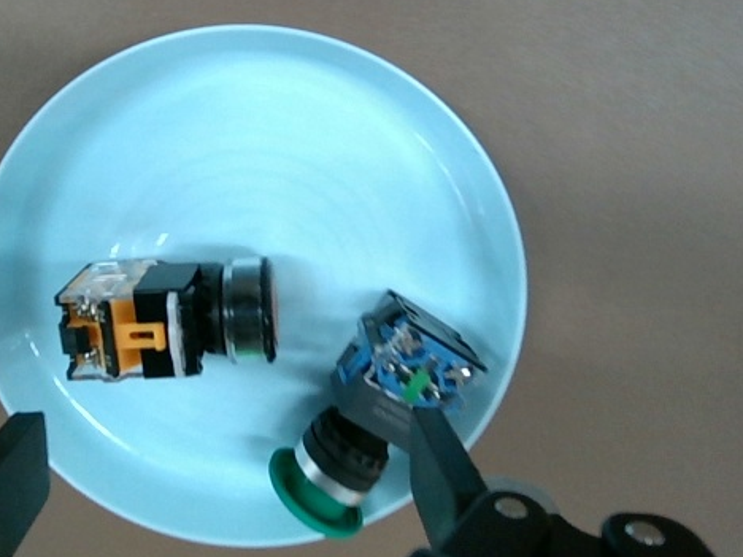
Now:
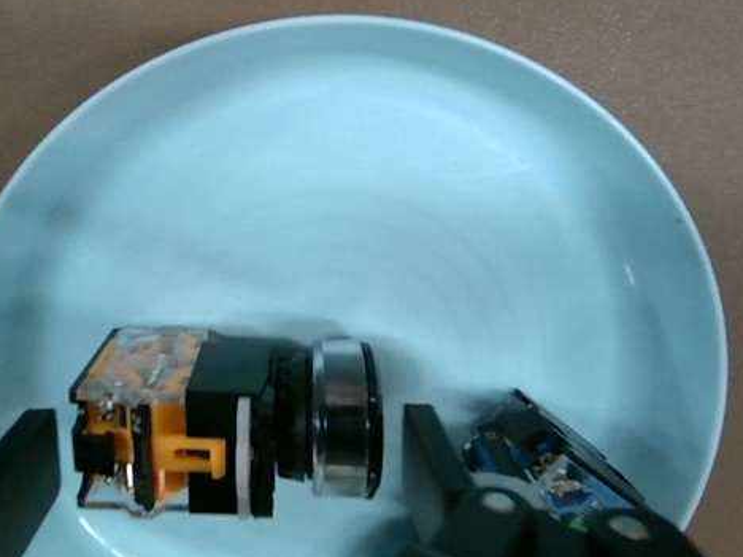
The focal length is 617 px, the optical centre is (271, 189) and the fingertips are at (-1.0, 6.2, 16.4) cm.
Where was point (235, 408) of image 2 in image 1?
[166, 299]
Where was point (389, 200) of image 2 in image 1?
[281, 155]
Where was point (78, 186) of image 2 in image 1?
[54, 160]
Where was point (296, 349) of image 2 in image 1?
[216, 266]
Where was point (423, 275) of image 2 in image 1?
[310, 208]
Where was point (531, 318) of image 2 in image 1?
[394, 238]
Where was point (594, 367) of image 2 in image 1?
[443, 268]
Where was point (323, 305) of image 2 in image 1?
[239, 236]
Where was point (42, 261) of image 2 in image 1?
[31, 218]
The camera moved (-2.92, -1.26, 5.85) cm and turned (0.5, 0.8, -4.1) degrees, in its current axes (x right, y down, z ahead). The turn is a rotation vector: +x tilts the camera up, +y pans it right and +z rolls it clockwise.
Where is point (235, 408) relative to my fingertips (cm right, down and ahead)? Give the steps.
In image 1: (166, 299)
Lens distortion: small
Corrected for the turn = (166, 299) rotated by (-0.5, -0.8, 4.1) degrees = (149, 297)
Parallax in y = 297 - 408 = -111 px
Pixels from centre = 297 - 189 = 108 px
Depth = (focal length * move down - pixels from centre * move ahead) / parallax = (617 * (-1.26) - 108 * 5.85) / (-111) = (-777.42 - 631.8) / (-111) = -1409.22 / (-111) = 12.7 cm
Right of the camera = (x - centre x) * depth / focal length = (235 - 271) * 12.7 / 617 = -0.7 cm
Down from the camera = (y - centre y) * depth / focal length = (408 - 189) * 12.7 / 617 = 4.5 cm
Offset = (right, down, depth) - fingertips = (-0.7, 4.5, 12.7) - (-1.0, 6.2, 16.4) = (0.3, -1.7, -3.7) cm
Between the fingers? no
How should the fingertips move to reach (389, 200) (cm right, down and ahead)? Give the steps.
In image 1: (281, 155)
Lens distortion: small
Corrected for the turn = (281, 155) rotated by (-0.5, -0.8, 4.1) degrees = (275, 161)
Parallax in x = 275 - 389 = -114 px
Pixels from centre = 275 - 271 = 4 px
Depth = (focal length * move right - pixels from centre * move ahead) / parallax = (617 * (-2.92) - 4 * 5.85) / (-114) = (-1801.64 - 23.4) / (-114) = -1825.04 / (-114) = 16.0 cm
Right of the camera = (x - centre x) * depth / focal length = (389 - 271) * 16.0 / 617 = 3.1 cm
Down from the camera = (y - centre y) * depth / focal length = (200 - 189) * 16.0 / 617 = 0.3 cm
Offset = (right, down, depth) - fingertips = (3.1, 0.3, 16.0) - (-1.0, 6.2, 16.4) = (4.1, -5.9, -0.4) cm
Between the fingers? no
